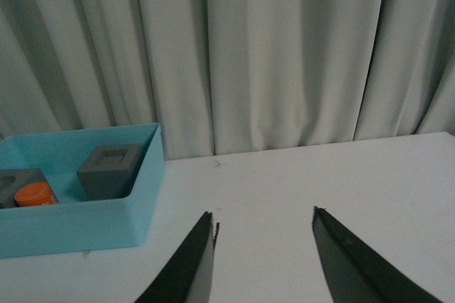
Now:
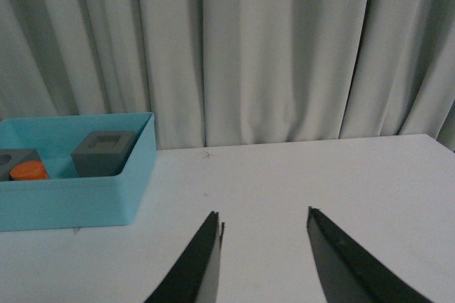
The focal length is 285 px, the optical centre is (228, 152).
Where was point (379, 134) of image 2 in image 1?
[396, 134]
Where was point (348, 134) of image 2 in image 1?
[363, 135]
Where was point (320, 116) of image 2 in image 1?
[333, 118]
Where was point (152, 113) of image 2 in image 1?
[158, 124]
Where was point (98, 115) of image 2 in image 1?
[103, 128]
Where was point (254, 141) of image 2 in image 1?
[265, 147]
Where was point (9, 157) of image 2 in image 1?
[13, 178]
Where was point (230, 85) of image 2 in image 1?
[239, 91]
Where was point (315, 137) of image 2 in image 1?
[328, 141]
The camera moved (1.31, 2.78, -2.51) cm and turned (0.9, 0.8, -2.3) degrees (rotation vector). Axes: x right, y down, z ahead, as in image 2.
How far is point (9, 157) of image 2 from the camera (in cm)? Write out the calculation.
Same point in image 1: (13, 178)
Lens distortion: small
With the camera's turn undone = (13, 178) rotated by (-0.9, -0.8, 2.3) degrees = (5, 174)
Shift in y = 174 − 157 = 17 px
Pixels from centre = 174 − 152 = 22 px
Depth = (focal length × move down − pixels from centre × move ahead) ÷ shift = (285 × 2.78 − 22 × (-2.51)) ÷ 17 = (792.3 − (-55.22)) ÷ 17 = 847.52 ÷ 17 = 49.9 cm
